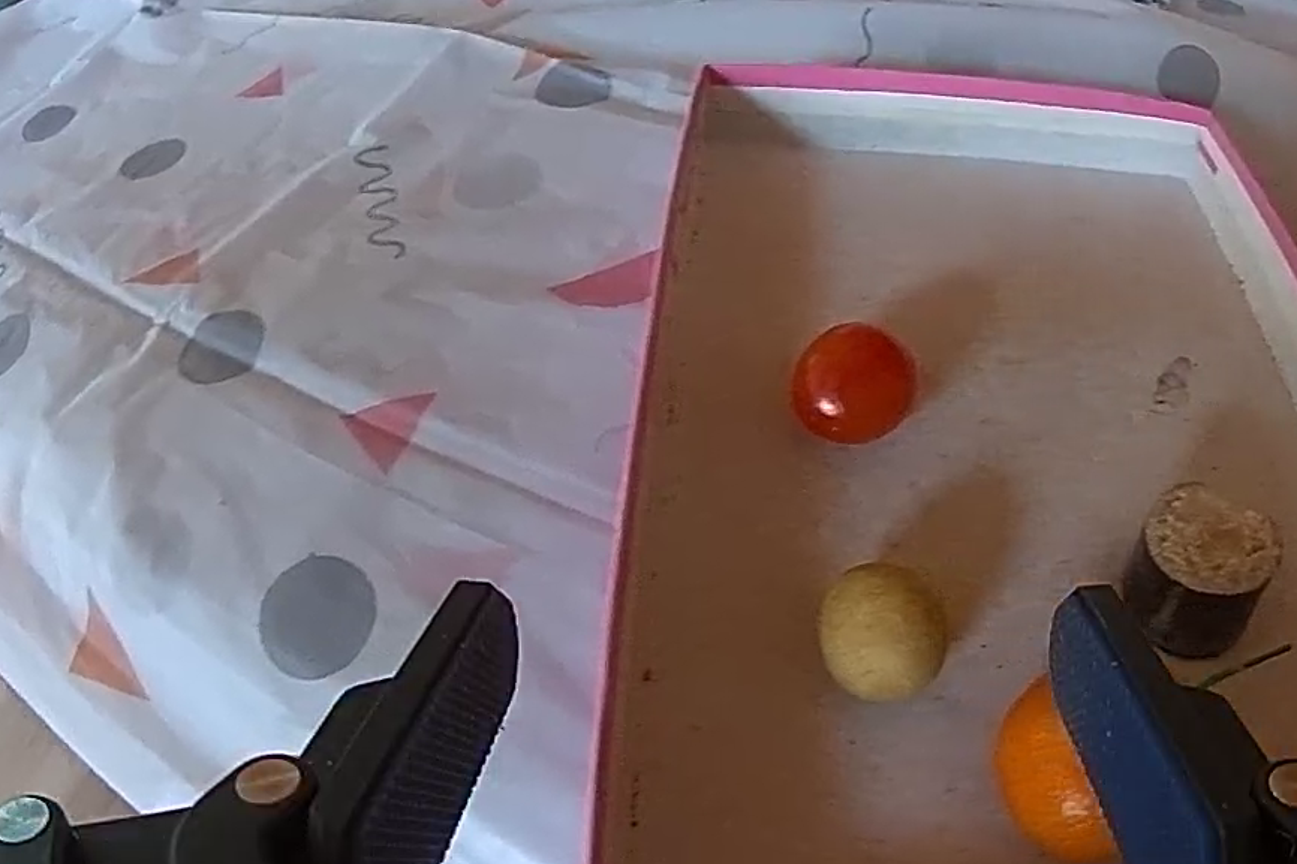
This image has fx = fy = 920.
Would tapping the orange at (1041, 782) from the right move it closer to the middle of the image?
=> yes
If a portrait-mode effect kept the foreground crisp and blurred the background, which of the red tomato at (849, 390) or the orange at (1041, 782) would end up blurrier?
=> the red tomato
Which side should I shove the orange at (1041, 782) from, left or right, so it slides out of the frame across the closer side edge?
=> left
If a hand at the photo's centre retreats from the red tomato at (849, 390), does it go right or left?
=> left
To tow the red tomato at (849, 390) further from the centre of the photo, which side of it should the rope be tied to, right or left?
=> right
